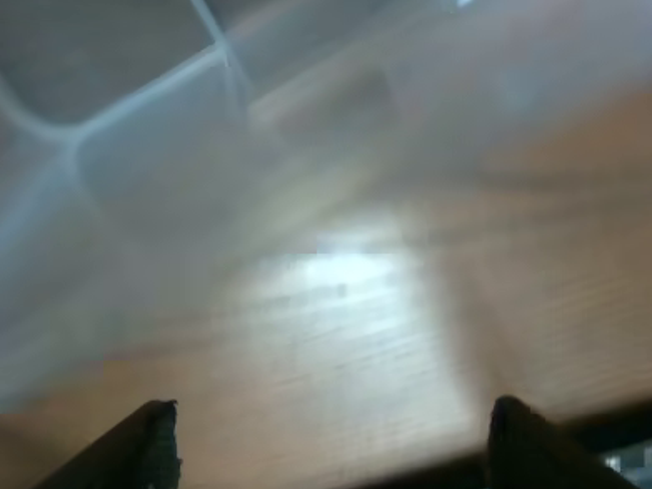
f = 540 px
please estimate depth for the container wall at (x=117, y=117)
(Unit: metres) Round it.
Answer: 0.19
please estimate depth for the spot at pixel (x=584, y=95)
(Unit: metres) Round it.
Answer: 0.20
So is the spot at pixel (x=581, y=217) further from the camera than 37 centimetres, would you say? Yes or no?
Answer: no
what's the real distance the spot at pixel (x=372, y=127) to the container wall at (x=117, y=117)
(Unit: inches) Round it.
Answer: 4
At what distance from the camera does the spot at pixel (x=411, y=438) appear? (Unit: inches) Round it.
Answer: 11
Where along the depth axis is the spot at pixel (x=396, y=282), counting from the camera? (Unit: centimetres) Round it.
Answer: 23
